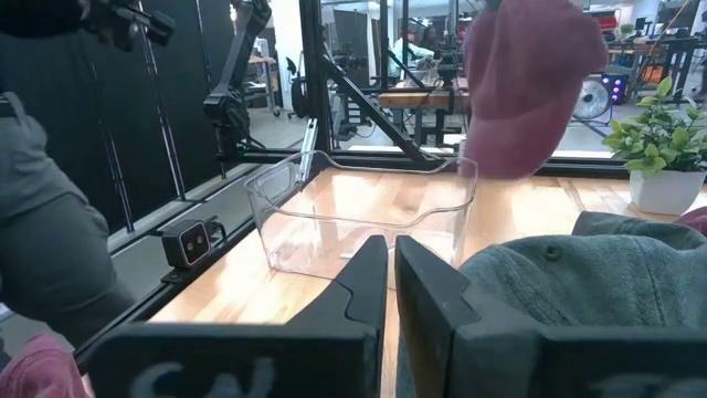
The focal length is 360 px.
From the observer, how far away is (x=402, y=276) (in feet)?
0.304

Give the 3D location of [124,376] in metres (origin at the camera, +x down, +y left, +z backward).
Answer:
(0.018, 0.022, -0.035)

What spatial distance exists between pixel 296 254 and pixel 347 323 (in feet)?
1.317

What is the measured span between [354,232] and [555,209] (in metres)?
0.362

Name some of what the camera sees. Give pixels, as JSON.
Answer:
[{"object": "empty bin", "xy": [365, 216]}]

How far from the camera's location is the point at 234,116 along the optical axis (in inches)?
32.96

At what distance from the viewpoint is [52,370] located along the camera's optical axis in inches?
8.39

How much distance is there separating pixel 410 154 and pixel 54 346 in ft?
2.268

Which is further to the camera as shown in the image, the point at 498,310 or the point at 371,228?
the point at 371,228

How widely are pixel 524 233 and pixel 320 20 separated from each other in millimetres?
563

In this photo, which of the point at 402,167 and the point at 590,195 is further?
the point at 402,167

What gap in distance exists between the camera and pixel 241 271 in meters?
0.452

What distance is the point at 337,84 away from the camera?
2.542ft

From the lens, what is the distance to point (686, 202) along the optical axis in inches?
20.54

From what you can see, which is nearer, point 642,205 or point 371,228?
point 371,228

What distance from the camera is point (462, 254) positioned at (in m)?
0.448

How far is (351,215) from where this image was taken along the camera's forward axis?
0.603 meters

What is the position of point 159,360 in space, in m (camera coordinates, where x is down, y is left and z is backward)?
(0.016, 0.018, -0.034)
